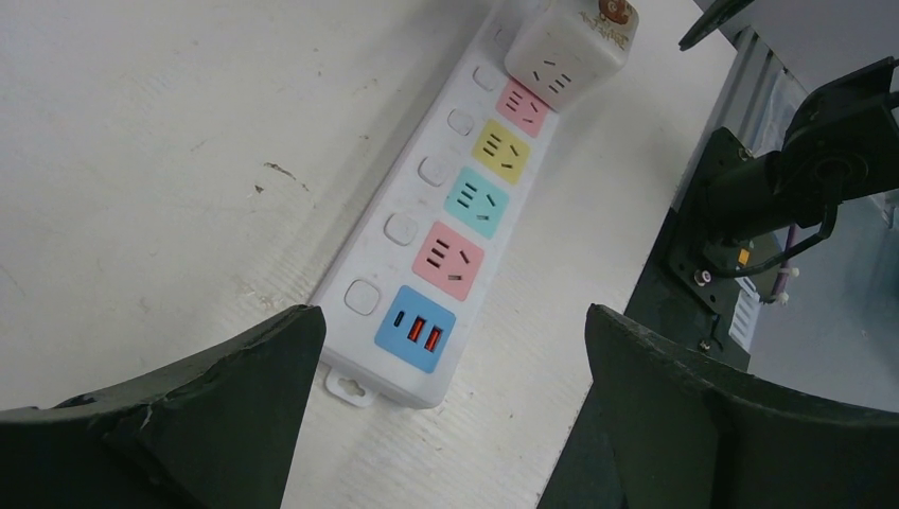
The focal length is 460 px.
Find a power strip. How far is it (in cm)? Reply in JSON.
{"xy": [401, 292], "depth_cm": 23.0}
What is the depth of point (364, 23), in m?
0.305
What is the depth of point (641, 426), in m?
0.102
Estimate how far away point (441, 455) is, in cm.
24.4
